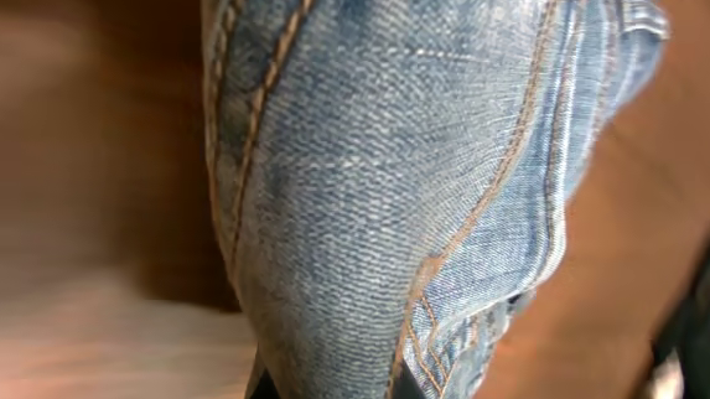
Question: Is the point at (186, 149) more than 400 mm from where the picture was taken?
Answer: no

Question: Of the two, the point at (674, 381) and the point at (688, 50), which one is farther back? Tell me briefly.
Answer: The point at (674, 381) is further.

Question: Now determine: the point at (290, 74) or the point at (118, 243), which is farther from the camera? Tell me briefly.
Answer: It's the point at (118, 243).

